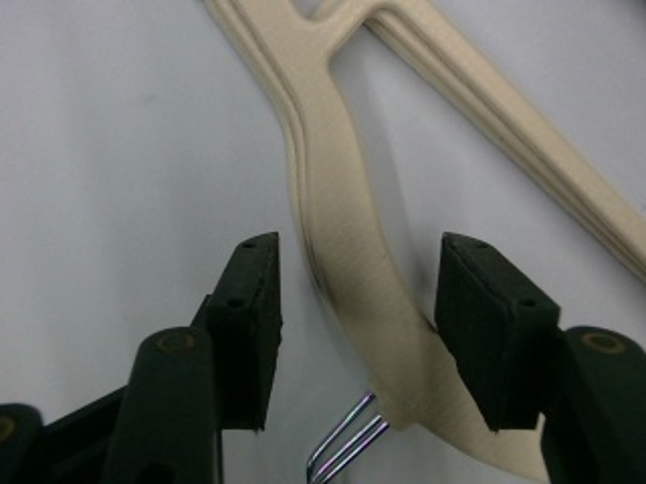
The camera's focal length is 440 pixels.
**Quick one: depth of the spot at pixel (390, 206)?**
About 0.114 m.

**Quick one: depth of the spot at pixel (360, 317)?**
About 0.114 m.

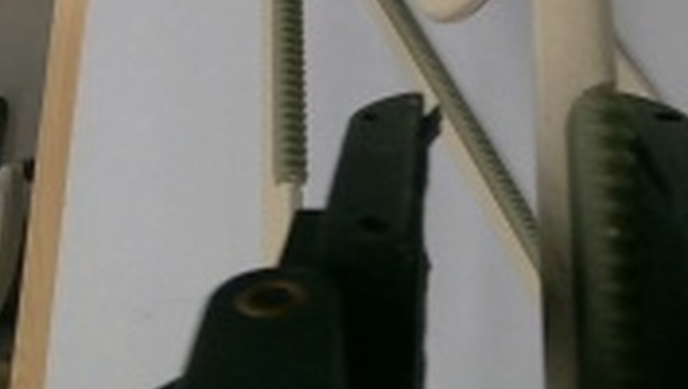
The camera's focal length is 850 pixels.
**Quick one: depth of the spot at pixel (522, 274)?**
About 0.240 m.

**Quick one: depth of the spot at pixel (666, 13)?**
About 0.210 m.

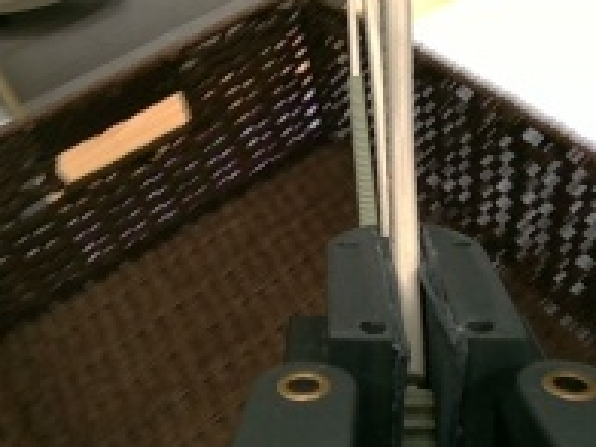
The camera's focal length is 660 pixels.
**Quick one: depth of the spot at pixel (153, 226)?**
About 0.425 m.

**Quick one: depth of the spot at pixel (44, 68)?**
About 1.712 m.

